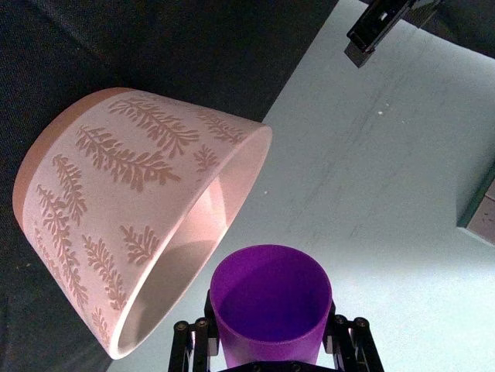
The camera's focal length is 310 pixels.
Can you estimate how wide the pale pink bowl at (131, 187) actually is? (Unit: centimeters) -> 9.5
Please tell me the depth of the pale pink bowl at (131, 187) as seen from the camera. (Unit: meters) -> 0.108
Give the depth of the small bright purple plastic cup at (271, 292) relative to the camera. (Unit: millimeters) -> 165
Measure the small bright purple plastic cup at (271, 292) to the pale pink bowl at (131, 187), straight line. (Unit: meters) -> 0.097
